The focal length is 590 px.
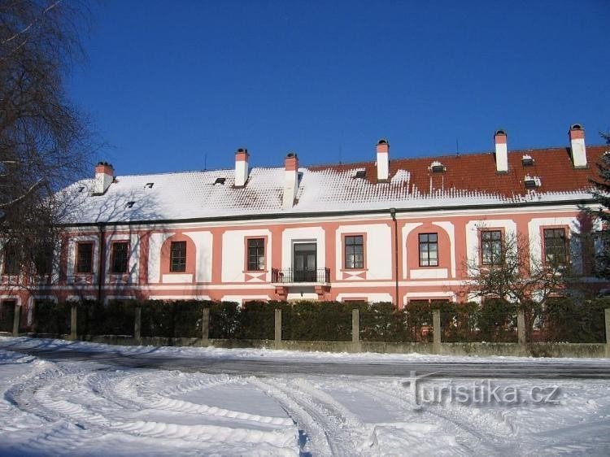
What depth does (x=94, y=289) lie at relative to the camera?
33.1m

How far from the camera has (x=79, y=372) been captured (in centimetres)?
1419

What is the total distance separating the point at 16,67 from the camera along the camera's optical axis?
11.5m

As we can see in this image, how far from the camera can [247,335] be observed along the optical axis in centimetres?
2464

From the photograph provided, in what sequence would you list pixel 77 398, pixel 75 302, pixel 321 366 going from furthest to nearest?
1. pixel 75 302
2. pixel 321 366
3. pixel 77 398

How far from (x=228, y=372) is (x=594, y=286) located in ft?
60.2

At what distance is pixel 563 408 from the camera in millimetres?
9719

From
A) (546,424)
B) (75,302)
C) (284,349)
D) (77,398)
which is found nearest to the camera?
(546,424)

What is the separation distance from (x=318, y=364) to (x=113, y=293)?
1838 centimetres

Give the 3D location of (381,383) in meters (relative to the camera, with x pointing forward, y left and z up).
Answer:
(12.76, -1.67, -3.37)

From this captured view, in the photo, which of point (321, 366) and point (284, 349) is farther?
point (284, 349)

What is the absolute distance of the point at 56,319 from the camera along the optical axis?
28.1 metres

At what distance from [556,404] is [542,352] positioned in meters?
11.9

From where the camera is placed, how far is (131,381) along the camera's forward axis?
12602 millimetres

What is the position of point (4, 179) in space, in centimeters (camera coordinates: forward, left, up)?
(1220, 625, 102)

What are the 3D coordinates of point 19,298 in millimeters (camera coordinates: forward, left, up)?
(33688, 16417, -3993)

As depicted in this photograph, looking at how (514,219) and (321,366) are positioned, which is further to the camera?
(514,219)

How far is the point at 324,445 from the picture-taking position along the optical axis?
7.28m

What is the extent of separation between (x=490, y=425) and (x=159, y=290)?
26.0 metres

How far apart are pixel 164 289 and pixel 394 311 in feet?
46.7

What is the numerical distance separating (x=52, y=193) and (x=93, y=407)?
19.4ft

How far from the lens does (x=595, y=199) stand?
25938mm

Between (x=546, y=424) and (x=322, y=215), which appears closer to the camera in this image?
(x=546, y=424)
